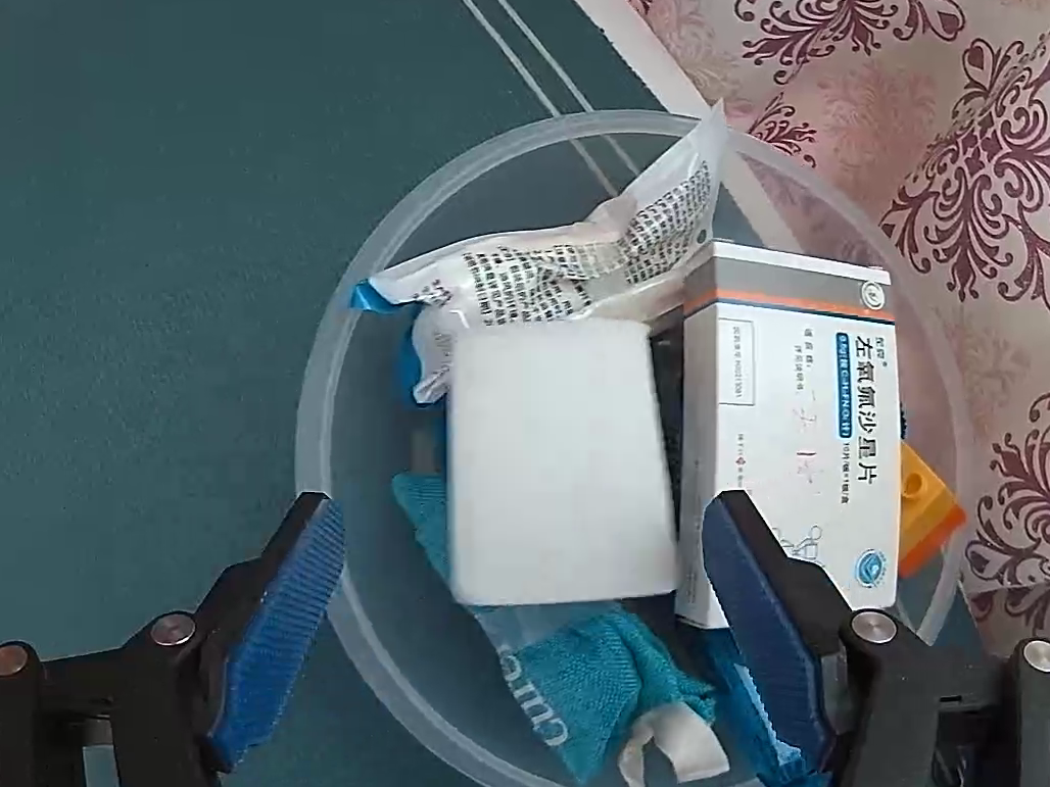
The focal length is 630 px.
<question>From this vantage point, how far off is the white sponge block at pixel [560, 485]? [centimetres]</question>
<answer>12.3</answer>
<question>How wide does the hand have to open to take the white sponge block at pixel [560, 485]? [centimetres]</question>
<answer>4.4</answer>
